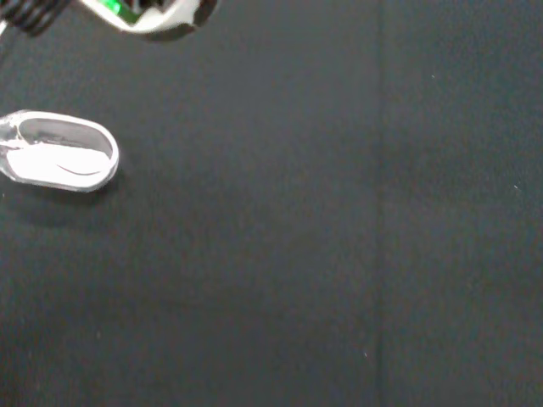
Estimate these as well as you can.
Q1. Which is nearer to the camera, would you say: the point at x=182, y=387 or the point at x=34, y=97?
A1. The point at x=182, y=387.

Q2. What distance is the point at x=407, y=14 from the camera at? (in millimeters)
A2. 371 mm.

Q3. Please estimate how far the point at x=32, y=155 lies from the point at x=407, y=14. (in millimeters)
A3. 266 mm.

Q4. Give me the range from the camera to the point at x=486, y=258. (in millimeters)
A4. 269 mm.

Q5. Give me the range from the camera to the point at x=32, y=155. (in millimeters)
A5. 263 mm.

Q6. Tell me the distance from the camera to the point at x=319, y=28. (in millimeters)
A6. 353 mm.

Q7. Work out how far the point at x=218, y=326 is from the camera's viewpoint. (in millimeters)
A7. 234 mm.

